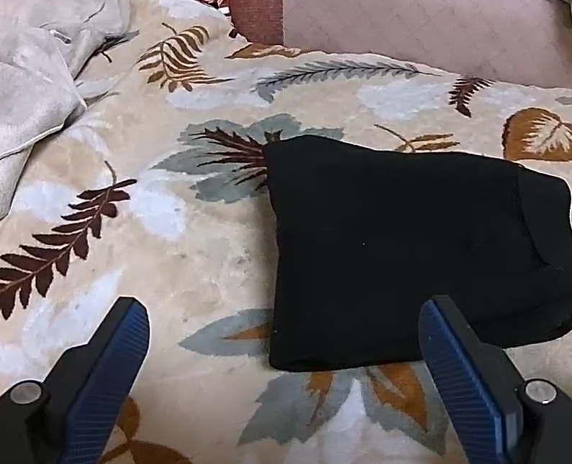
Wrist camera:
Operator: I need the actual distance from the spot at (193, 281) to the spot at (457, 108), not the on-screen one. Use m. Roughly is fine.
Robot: 0.37m
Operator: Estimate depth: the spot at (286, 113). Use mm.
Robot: 441mm
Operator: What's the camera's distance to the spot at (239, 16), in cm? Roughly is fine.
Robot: 63cm
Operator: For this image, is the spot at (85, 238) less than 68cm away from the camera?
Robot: yep
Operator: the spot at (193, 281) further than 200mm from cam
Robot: yep
